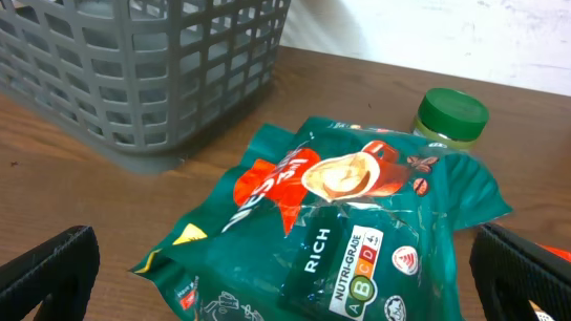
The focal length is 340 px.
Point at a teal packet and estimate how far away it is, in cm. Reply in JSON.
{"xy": [314, 241], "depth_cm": 18.3}
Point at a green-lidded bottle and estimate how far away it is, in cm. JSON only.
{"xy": [453, 115], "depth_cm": 32.8}
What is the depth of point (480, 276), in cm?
9.2
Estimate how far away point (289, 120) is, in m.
0.429
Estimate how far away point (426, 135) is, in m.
0.350
